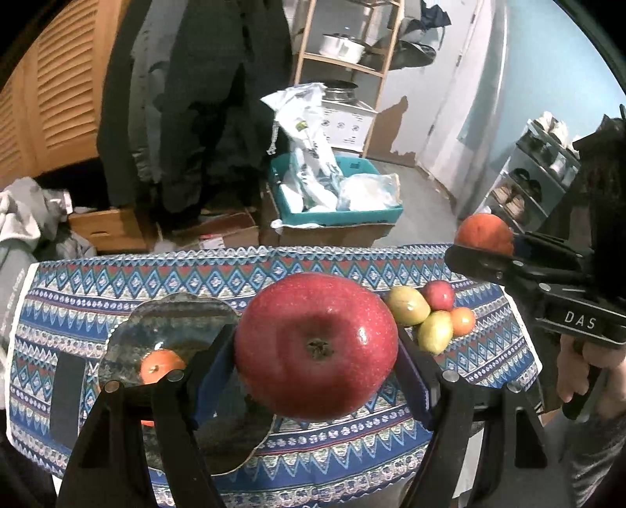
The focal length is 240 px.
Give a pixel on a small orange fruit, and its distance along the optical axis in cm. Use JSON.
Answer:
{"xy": [161, 365], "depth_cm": 22.8}

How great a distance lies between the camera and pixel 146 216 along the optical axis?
700mm

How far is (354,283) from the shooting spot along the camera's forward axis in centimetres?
9.8

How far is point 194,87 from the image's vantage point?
1.098 ft

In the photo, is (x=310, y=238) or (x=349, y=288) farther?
(x=310, y=238)

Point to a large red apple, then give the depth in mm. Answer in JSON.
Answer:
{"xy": [316, 345], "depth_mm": 78}

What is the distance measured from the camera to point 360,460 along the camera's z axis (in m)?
0.222

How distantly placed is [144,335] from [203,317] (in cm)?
10.8

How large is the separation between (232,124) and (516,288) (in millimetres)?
637

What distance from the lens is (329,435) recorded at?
0.237m

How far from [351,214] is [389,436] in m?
0.492

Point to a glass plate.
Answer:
(176, 324)

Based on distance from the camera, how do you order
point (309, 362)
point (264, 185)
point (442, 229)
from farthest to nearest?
point (442, 229)
point (264, 185)
point (309, 362)

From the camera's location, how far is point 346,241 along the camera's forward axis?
0.671 meters

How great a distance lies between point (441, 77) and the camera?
3.871 feet

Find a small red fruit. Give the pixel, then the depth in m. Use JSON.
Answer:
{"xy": [439, 294], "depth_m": 0.381}

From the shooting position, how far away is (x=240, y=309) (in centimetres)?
34.9

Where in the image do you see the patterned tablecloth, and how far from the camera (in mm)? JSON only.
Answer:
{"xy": [273, 269], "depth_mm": 377}

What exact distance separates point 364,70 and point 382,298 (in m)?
0.712

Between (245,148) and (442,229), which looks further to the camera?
(442,229)

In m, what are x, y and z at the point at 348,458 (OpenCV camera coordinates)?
(0.046, 0.239, 0.219)

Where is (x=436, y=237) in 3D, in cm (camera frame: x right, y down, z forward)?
(72.3, -15.1, 125.3)
